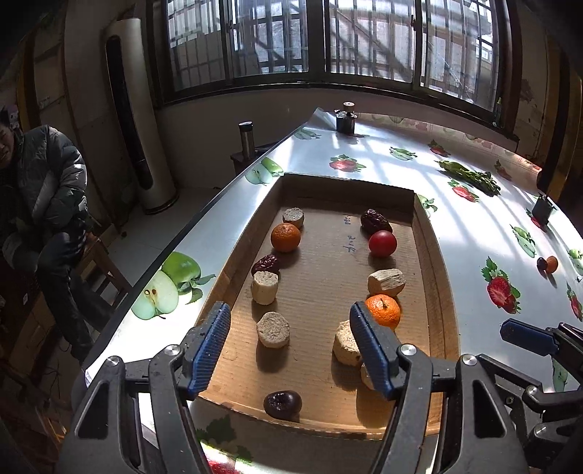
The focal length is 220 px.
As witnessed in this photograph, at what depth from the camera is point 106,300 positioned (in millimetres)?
1005

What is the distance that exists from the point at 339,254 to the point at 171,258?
19.0cm

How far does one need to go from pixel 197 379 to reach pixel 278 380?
0.111m

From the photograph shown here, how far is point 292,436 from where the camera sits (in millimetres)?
122

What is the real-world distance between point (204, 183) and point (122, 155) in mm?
807

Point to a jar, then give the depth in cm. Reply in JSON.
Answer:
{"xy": [345, 119], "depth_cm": 56.4}

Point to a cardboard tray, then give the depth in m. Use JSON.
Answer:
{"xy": [433, 255], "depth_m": 0.209}

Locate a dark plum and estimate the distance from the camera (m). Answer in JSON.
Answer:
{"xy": [282, 404], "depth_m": 0.124}

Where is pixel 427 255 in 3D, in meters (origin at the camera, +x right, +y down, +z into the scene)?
(0.156, 0.012, 0.222)

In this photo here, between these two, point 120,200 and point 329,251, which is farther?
point 120,200

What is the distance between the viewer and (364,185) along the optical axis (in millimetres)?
299

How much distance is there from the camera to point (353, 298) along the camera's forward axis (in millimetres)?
206

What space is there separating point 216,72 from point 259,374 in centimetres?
189.4

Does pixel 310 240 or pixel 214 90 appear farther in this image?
pixel 214 90

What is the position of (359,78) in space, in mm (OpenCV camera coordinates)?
(425, -1026, 1047)

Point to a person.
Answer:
(39, 204)

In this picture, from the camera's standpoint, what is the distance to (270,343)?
0.532 feet

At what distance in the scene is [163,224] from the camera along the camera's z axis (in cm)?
155.9

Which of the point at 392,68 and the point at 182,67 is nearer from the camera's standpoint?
the point at 392,68

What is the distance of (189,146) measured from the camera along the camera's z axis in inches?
62.34

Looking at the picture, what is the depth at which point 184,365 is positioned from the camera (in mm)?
67
